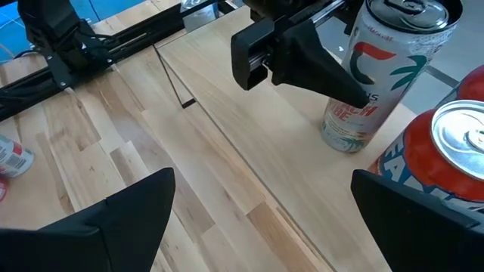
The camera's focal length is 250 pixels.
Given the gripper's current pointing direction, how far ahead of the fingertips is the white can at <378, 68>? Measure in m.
0.075m
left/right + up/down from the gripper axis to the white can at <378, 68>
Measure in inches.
3.1in to the right and 1.6in up
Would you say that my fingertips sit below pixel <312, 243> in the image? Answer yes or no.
no
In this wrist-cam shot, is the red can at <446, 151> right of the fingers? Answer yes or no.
yes
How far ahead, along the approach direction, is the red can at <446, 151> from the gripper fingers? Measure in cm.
3.0cm
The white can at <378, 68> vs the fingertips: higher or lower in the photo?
higher
